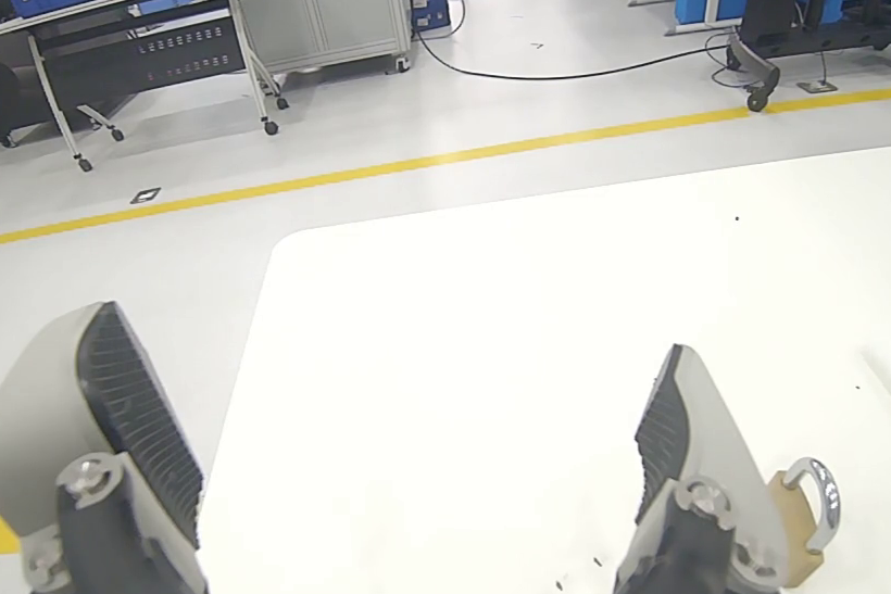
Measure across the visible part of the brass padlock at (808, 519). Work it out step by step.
True size ≈ 5.0 cm
Endpoints: (799, 460), (816, 569)
Size in pixels = √((816 - 799)² + (569 - 460)²) = 110 px
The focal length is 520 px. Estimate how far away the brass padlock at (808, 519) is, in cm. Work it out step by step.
Depth = focal length × true size / size in pixels = 520 × 5.0 / 110 = 23.6 cm
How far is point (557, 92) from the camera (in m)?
2.487
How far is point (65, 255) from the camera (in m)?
2.094
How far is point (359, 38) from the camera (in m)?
3.075
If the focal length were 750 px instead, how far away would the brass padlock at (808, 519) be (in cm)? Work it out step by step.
Depth = focal length × true size / size in pixels = 750 × 5.0 / 110 = 34.1 cm
